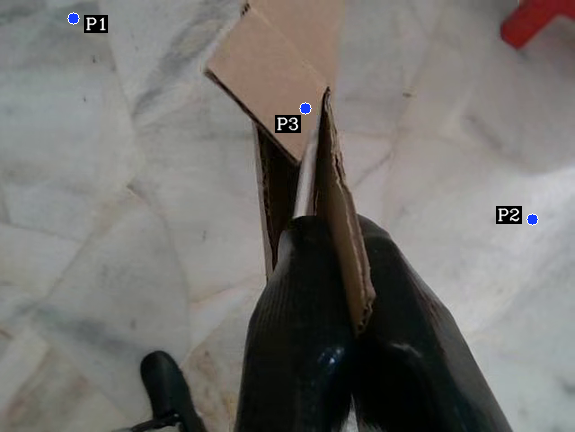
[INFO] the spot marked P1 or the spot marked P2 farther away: The spot marked P1.
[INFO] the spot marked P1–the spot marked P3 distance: 107 cm.
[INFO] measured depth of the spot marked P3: 8 cm.
